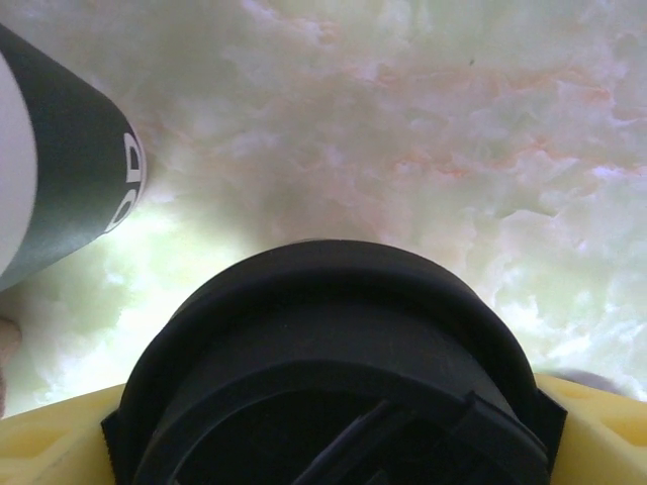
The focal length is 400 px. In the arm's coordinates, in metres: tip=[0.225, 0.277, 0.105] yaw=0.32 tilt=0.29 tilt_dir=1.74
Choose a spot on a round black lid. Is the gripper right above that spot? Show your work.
Round black lid: at (324, 364)
Where the gripper would land: (333, 397)
Gap right in the picture ≈ -0.003 m
Gap up in the picture ≈ 0.023 m
Picture right, in the arm's axes = (cos(yaw), sin(yaw)) = (cos(0.32), sin(0.32)) = (0.949, 0.315)
Picture up, in the arm's axes = (-sin(yaw), cos(yaw)) = (-0.315, 0.949)
Move = gap right × picture right + gap up × picture up = -0.003 × (0.949, 0.315) + 0.023 × (-0.315, 0.949) = (-0.010, 0.021) m
Target = tip + move = (0.225, 0.277) + (-0.010, 0.021) = (0.215, 0.298) m
Length of the move = √((-0.010)² + 0.021²) = 0.023 m
Lined up (within 0.02 m)? 0.023 ≥ 0.02, so no
